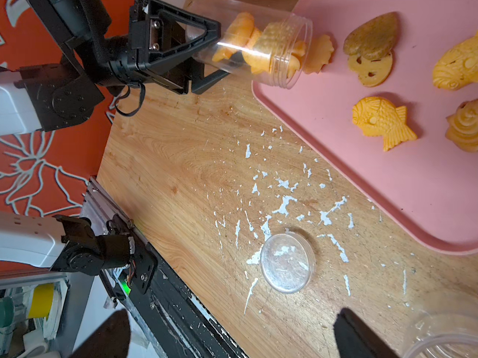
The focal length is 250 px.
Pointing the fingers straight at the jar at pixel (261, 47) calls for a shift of 26 millimeters to the right and 89 millimeters up.
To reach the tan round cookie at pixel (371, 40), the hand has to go right.
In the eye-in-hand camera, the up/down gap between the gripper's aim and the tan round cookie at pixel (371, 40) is 95 millimeters up.
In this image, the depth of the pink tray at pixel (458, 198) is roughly 210 millimeters.
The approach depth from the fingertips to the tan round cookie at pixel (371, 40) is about 224 millimeters.
